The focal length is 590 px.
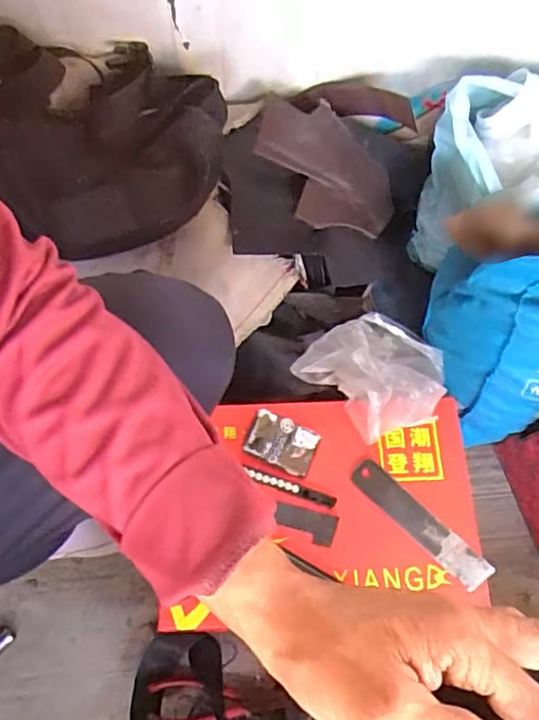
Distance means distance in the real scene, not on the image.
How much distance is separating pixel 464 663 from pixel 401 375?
0.358m

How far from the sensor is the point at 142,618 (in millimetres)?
659

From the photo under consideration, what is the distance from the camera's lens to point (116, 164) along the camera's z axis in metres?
0.575

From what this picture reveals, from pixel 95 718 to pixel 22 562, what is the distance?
0.186 m

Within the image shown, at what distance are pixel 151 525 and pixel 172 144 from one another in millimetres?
403

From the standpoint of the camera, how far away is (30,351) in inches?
11.34

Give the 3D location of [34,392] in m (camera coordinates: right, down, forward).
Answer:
(-0.116, 0.016, 0.292)

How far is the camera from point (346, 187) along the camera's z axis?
0.619m

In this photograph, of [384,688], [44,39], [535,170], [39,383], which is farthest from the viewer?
[535,170]

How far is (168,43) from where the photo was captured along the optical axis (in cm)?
57.5

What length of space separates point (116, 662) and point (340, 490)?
0.310 m

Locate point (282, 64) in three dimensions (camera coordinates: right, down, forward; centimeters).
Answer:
(1.9, -43.7, 85.9)

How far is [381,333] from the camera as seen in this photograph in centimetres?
63.0

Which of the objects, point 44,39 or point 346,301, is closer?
point 44,39

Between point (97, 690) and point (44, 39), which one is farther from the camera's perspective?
point (97, 690)

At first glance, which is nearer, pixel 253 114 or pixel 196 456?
pixel 196 456

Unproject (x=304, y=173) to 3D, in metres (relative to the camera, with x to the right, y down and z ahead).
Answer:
(0.036, -0.194, 0.607)

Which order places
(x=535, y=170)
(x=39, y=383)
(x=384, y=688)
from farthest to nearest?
(x=535, y=170) → (x=39, y=383) → (x=384, y=688)

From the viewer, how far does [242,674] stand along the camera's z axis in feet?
2.123

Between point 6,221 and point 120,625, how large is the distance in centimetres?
51.0

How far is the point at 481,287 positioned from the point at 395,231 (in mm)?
166

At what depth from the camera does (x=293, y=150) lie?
599 mm

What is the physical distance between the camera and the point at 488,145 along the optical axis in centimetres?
61.9
